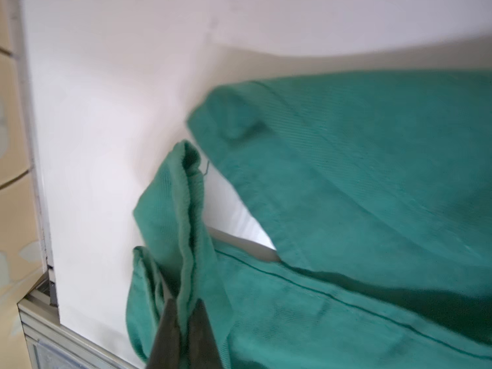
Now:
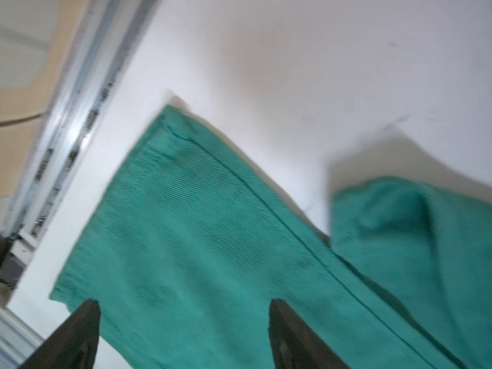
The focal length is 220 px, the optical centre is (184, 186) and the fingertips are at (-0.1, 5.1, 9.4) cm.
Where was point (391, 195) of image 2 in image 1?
[230, 103]
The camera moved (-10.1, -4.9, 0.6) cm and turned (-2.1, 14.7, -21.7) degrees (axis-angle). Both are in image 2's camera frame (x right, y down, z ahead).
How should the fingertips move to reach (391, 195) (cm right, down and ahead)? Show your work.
Match in image 1: (230, 103)
Lens distortion: small
With the camera's turn undone = (230, 103) rotated by (2.1, -14.7, 21.7) degrees = (203, 109)
Shift in x = 203 - 391 = -188 px
Pixels from centre = 203 - 184 = 19 px
Depth = (focal length × move right - pixels from centre × move ahead) / shift = (220 × (-10.1) - 19 × 0.6) / (-188) = (-2222 - 11.4) / (-188) = -2233.4 / (-188) = 11.9 cm
Right of the camera = (x - centre x) × depth / focal length = (391 - 184) × 11.9 / 220 = 11.2 cm
Down from the camera = (y - centre y) × depth / focal length = (195 - 186) × 11.9 / 220 = 0.5 cm
Offset = (right, down, depth) - fingertips = (11.2, 0.5, 11.9) - (-0.1, 5.1, 9.4) = (11.3, -4.6, 2.5) cm
Between the fingers? no
